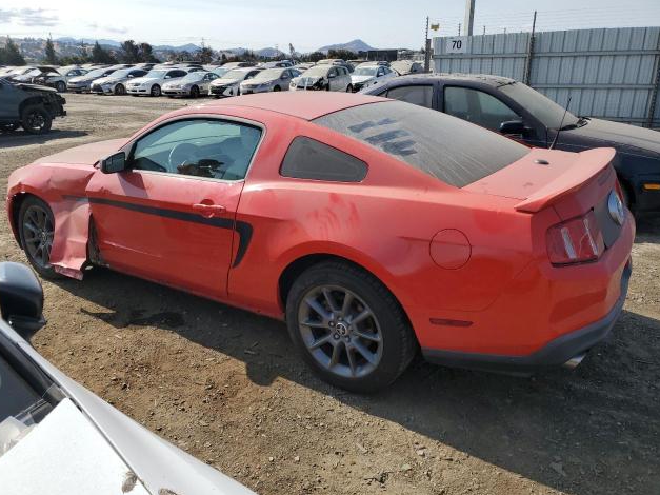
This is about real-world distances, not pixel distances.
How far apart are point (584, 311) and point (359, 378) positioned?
46.8 inches

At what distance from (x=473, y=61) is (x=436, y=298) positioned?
33.3 feet

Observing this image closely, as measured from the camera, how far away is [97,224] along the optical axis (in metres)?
3.98

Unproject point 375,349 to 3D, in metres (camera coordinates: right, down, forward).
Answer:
(0.25, 0.55, 2.90)

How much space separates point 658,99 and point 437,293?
32.4ft

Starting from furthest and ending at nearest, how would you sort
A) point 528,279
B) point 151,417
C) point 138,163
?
point 138,163 > point 151,417 > point 528,279

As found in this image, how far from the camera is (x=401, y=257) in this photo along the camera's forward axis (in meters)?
2.56

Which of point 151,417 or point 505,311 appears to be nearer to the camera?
point 505,311

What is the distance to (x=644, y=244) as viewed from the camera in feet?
17.0

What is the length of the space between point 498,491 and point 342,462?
70 cm

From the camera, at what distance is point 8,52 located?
2448 inches

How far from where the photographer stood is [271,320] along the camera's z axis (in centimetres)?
389

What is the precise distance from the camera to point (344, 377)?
2978 millimetres

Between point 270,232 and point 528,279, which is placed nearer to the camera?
point 528,279

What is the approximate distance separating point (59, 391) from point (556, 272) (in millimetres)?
1987

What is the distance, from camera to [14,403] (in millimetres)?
1664

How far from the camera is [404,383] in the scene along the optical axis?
310cm

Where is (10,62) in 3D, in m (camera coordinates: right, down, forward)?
(-36.89, -21.30, 61.46)

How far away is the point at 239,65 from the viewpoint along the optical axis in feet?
117

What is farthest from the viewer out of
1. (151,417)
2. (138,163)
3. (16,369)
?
(138,163)

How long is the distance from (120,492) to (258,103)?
2.62 meters

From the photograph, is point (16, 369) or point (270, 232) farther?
point (270, 232)

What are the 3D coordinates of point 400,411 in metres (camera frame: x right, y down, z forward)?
(0.38, 0.88, 2.87)
